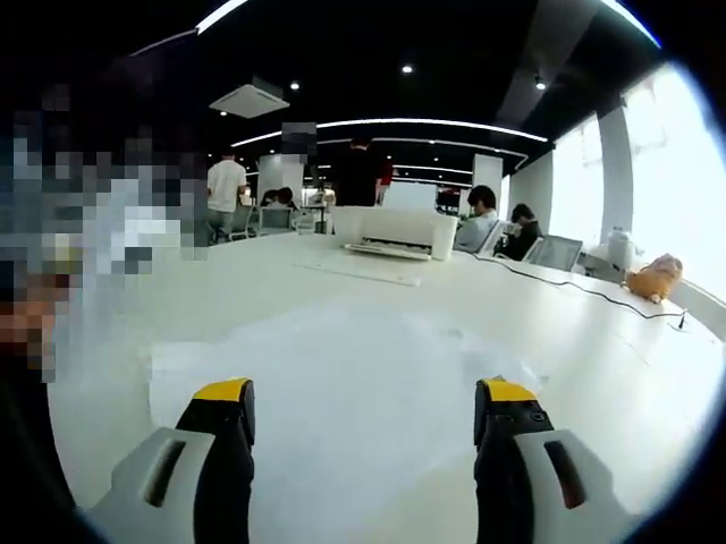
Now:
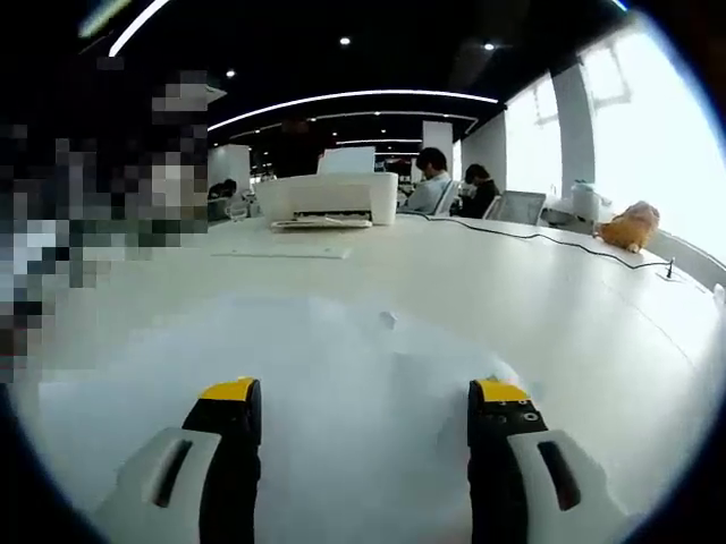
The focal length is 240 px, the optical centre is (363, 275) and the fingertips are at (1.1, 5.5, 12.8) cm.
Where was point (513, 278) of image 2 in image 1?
[542, 320]
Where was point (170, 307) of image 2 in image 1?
[269, 310]
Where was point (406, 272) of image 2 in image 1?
[464, 304]
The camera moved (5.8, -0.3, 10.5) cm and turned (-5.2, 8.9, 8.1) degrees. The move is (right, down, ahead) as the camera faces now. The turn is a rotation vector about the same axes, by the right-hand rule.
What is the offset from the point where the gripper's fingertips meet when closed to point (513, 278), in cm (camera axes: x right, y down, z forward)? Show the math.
In image 1: (542, 320)
Lens distortion: too large to triangulate
Estimated depth ≈ 27.4 cm
Right of the camera ≈ 19.9 cm
Down from the camera ≈ 0.3 cm
Offset = (right, down, depth) − fingertips = (19.9, 0.3, 27.4) − (1.1, 5.5, 12.8) = (18.8, -5.2, 14.6) cm
Is that point where the fingertips would close? no
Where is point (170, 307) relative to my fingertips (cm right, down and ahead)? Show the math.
In image 1: (269, 310)
Lens distortion: too large to triangulate
Estimated depth ≈ 21.2 cm
Right of the camera ≈ -22.7 cm
Down from the camera ≈ 3.8 cm
Offset = (right, down, depth) − fingertips = (-22.7, 3.8, 21.2) − (1.1, 5.5, 12.8) = (-23.8, -1.7, 8.4) cm
Is that point where the fingertips would close? no
